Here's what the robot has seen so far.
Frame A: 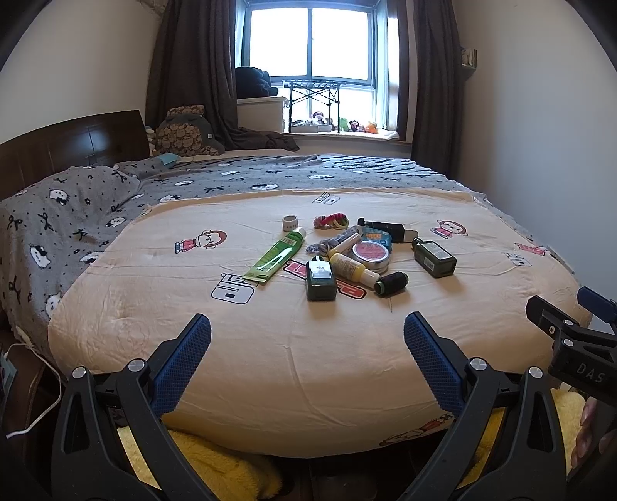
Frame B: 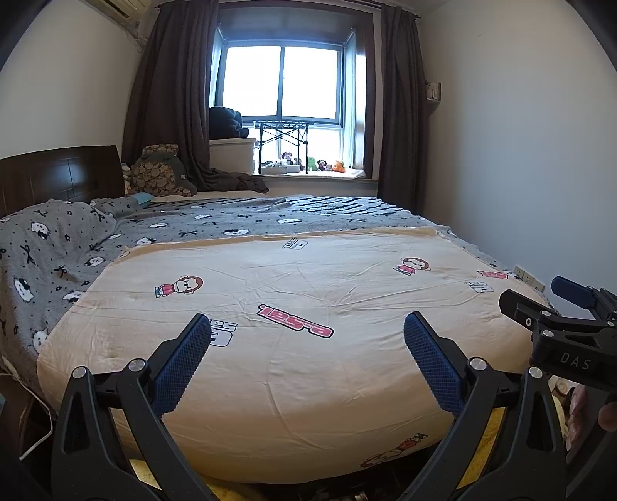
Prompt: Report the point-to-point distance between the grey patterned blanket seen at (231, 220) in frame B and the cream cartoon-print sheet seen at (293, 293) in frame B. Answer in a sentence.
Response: The estimated distance from the cream cartoon-print sheet seen at (293, 293) in frame B to the grey patterned blanket seen at (231, 220) in frame B is 0.604 m.

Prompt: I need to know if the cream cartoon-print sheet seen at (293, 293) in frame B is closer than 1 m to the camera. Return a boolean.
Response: true

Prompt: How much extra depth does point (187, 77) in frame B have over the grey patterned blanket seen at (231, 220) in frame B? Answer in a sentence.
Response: Point (187, 77) in frame B is farther from the camera than the grey patterned blanket seen at (231, 220) in frame B by 0.320 m.

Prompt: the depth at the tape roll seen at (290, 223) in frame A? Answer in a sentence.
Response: The depth of the tape roll seen at (290, 223) in frame A is 0.504 m.

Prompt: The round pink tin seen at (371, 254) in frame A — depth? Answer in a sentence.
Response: The round pink tin seen at (371, 254) in frame A lies at roughly 0.386 m from the camera.

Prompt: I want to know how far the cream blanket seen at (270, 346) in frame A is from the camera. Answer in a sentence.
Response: Looking through the camera, the cream blanket seen at (270, 346) in frame A is about 0.259 m away.

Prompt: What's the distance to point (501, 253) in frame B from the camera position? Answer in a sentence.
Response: Looking through the camera, point (501, 253) in frame B is about 1.191 m away.

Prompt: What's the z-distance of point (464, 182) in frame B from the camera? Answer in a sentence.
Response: From where the picture was taken, point (464, 182) in frame B is about 1.488 m away.

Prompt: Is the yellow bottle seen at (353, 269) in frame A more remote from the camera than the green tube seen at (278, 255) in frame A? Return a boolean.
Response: false

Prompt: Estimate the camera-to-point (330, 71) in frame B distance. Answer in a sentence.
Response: From where the picture was taken, point (330, 71) in frame B is about 2.219 m away.

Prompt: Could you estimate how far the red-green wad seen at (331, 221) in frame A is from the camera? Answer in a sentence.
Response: The red-green wad seen at (331, 221) in frame A has a depth from the camera of 0.514 m.

